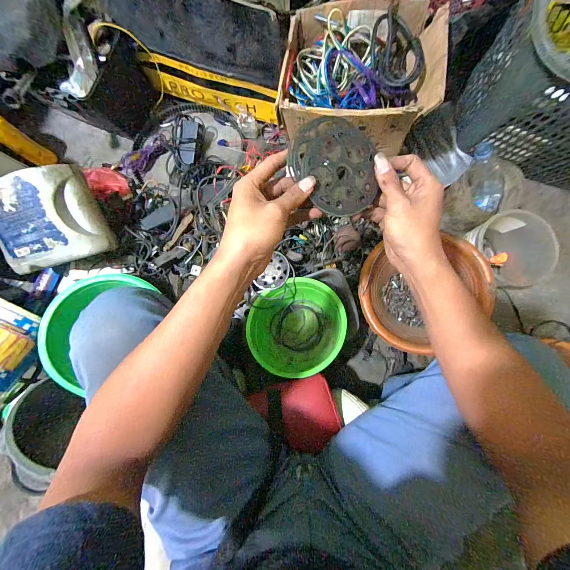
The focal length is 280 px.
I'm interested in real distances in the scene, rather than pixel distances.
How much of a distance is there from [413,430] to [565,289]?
0.719 meters

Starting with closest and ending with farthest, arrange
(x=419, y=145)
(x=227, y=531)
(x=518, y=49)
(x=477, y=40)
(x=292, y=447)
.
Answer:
(x=227, y=531)
(x=292, y=447)
(x=518, y=49)
(x=477, y=40)
(x=419, y=145)

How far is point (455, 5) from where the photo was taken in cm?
55.2

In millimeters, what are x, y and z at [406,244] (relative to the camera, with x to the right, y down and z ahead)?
(135, -44, 308)

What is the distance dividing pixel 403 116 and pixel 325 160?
1.051 ft

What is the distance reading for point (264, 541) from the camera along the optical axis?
38.0cm

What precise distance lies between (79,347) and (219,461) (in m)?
0.258

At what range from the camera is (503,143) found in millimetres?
673

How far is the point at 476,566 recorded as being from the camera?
0.310 m

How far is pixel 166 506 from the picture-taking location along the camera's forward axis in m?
0.352

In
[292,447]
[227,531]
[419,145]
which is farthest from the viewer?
[419,145]

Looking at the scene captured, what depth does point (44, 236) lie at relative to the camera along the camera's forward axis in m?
0.579

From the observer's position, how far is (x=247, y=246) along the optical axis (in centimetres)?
27.7

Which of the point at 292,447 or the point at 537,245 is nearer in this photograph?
the point at 292,447

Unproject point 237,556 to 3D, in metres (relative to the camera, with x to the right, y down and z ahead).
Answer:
(-0.062, 0.353, 0.361)

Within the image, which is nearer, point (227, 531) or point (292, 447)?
point (227, 531)

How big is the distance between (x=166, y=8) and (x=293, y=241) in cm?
53.7

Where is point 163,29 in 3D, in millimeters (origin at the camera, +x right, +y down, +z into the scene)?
(-264, -552, 601)

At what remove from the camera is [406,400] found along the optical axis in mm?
437

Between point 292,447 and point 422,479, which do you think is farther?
point 292,447

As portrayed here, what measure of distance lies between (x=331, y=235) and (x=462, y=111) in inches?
18.20

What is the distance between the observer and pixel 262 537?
0.382m

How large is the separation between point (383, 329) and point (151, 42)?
32.84 inches
